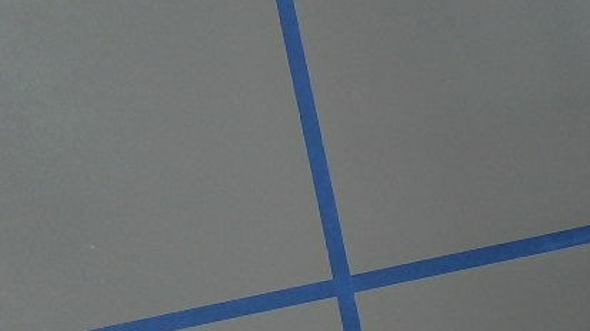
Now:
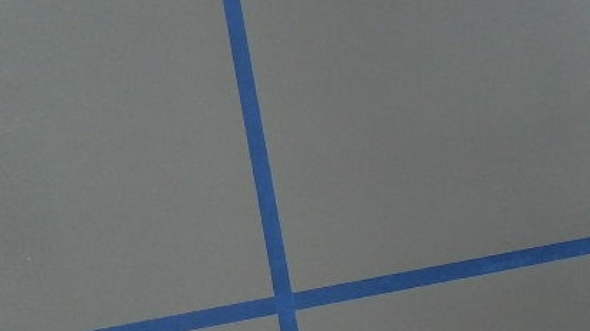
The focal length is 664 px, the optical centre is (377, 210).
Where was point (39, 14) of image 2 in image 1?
[92, 5]
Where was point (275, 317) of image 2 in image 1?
[333, 300]
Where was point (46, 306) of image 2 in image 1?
[109, 293]
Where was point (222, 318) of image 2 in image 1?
[281, 302]
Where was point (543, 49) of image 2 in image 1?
out of view
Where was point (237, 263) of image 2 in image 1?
[295, 246]
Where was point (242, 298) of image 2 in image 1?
[300, 282]
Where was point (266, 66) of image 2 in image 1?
[317, 48]
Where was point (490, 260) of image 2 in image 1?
[551, 238]
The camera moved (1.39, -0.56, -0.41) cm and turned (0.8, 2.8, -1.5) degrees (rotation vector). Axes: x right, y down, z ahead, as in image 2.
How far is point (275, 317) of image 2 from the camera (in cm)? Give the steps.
Match in image 1: (333, 300)
Lens distortion: small
With the camera's turn undone = (333, 300) rotated by (-0.8, -2.8, 1.5) degrees = (298, 308)
Shift in x = 298 - 275 = 23 px
Pixels from centre = 298 - 377 = -79 px
Depth = (focal length × move right - pixels from centre × move ahead) / shift = (664 × 1.39 - (-79) × (-0.41)) / 23 = (922.96 - 32.39) / 23 = 890.57 / 23 = 38.7 cm
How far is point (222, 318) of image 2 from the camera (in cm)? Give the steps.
Match in image 1: (281, 302)
Lens distortion: small
With the camera's turn undone = (281, 302) rotated by (-0.8, -2.8, 1.5) degrees = (245, 309)
Shift in x = 245 - 222 = 23 px
Pixels from centre = 245 - 377 = -132 px
Depth = (focal length × move right - pixels from centre × move ahead) / shift = (664 × 1.39 - (-132) × (-0.41)) / 23 = (922.96 - 54.12) / 23 = 868.84 / 23 = 37.8 cm
